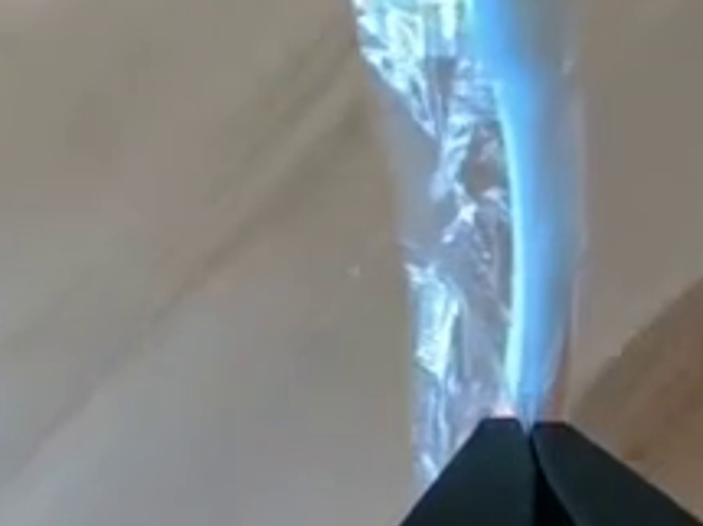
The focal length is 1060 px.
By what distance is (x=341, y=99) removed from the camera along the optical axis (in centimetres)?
21.8

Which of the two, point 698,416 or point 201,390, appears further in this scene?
point 201,390

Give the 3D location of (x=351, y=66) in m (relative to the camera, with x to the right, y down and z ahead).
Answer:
(0.000, -0.040, 0.218)

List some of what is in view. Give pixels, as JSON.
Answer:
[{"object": "toothbrush", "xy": [462, 93]}]

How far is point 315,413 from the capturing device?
219 mm

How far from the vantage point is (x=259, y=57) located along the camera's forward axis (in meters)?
0.222

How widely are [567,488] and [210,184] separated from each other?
0.151m

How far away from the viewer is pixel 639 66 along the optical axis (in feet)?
0.667

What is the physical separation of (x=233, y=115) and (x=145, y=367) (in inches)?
2.22

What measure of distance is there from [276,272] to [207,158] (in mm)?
28

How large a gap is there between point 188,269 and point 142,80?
1.62 inches

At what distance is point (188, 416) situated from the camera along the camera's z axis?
0.226m

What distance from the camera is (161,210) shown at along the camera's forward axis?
22.7 cm

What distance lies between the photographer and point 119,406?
22.9cm

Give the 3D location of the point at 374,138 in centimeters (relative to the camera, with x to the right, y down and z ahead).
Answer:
(0.5, -2.5, 21.6)

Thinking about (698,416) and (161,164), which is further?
(161,164)

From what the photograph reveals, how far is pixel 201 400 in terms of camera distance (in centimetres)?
22.5
